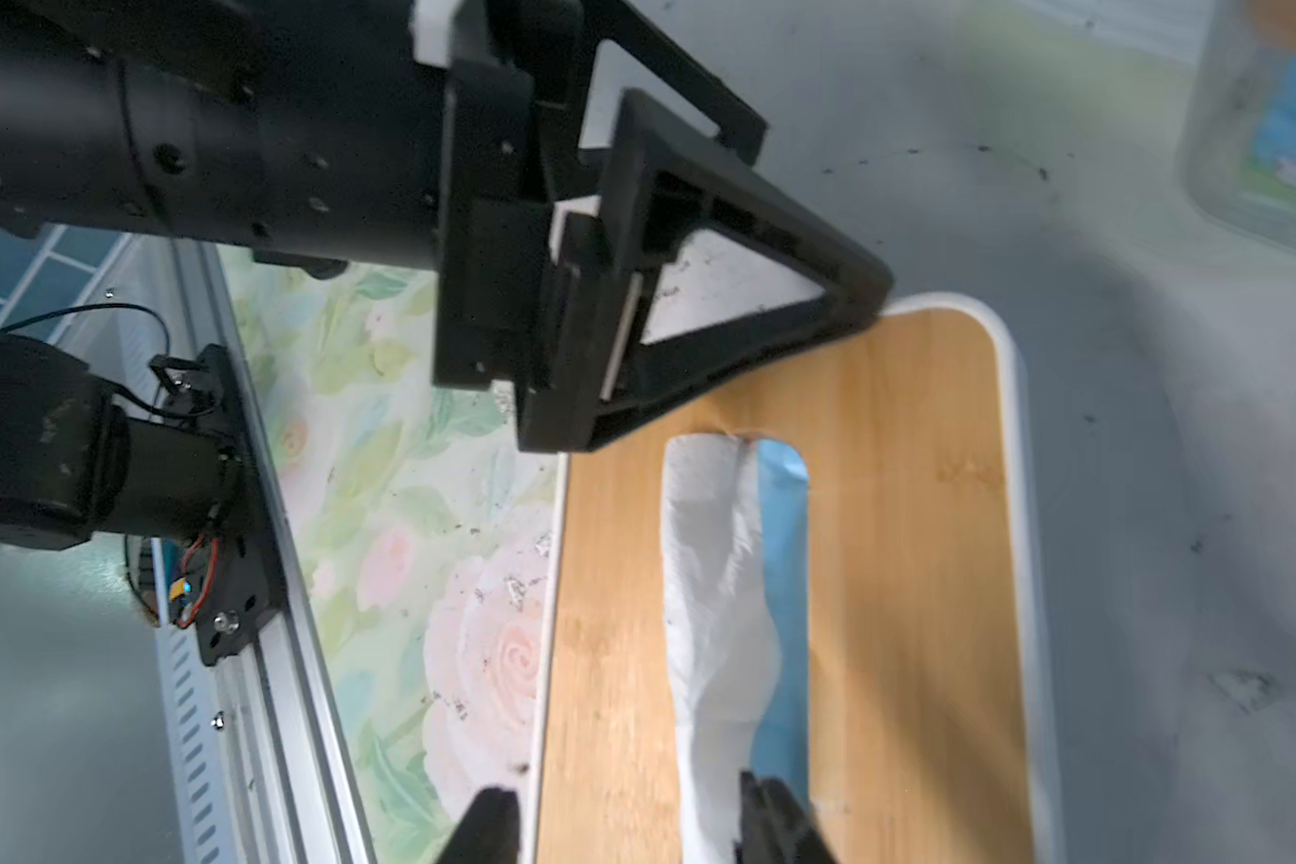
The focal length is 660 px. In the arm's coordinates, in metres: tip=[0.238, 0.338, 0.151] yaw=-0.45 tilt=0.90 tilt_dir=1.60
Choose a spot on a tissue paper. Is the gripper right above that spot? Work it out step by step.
Tissue paper: pixel (712, 619)
Spot straight below the gripper: (749, 759)
Gap right in the image ≈ -0.007 m
Gap up in the image ≈ 0.028 m
Image right, in the arm's axes = (cos(yaw), sin(yaw)) = (cos(-0.45), sin(-0.45)) = (0.900, -0.435)
Image up, in the arm's axes = (-sin(yaw), cos(yaw)) = (0.435, 0.900)
Move = gap right · image right + gap up · image up = -0.007 · (0.900, -0.435) + 0.028 · (0.435, 0.900) = (0.006, 0.028) m
New position = tip + move = (0.238, 0.338) + (0.006, 0.028) = (0.244, 0.366) m
Distance to move = √(0.006² + 0.028²) = 0.029 m
Lined up (within 0.02 m)? 0.029 ≥ 0.02, so no
